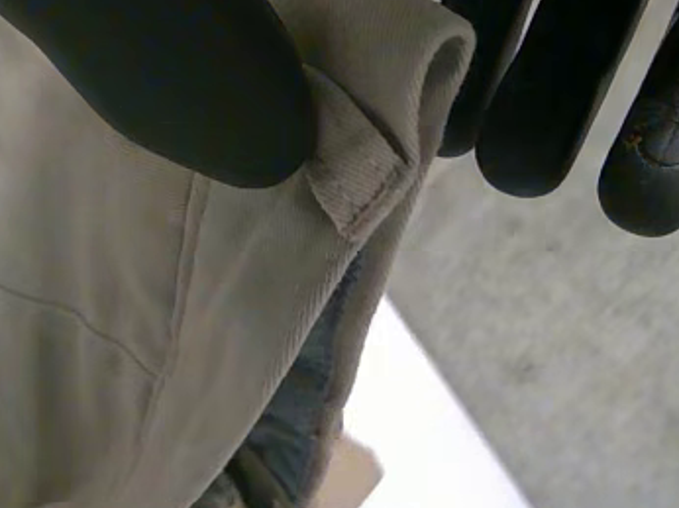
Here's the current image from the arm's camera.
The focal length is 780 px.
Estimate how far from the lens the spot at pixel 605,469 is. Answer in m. 0.690
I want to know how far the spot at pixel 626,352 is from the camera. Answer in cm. 67.9
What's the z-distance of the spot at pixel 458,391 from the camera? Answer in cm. 75.6
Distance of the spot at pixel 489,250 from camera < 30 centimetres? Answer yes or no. no
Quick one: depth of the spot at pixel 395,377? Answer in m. 0.694
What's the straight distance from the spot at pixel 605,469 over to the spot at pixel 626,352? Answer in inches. 4.3
